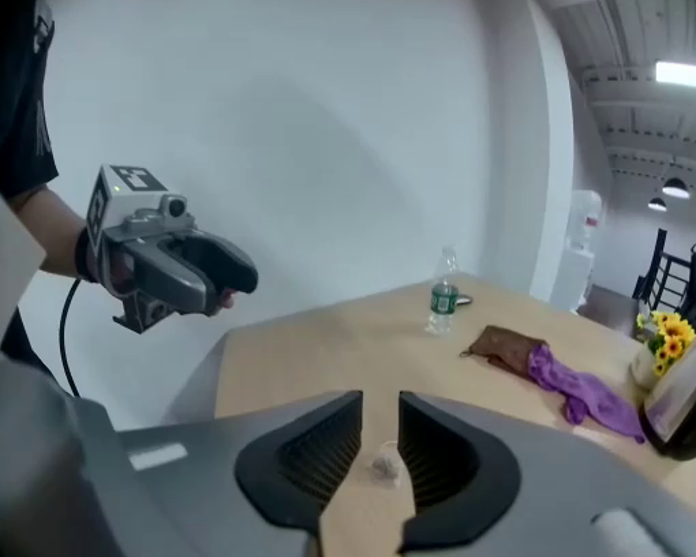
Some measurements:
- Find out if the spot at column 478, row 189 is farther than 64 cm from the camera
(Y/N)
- Y
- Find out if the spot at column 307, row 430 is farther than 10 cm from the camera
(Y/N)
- N
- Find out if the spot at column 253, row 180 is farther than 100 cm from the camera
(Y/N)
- N
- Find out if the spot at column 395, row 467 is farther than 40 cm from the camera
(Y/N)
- N
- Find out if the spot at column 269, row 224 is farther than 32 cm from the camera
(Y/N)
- Y
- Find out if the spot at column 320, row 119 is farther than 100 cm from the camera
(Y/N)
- N
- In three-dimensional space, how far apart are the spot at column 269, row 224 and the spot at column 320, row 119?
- Looks like 34 cm.
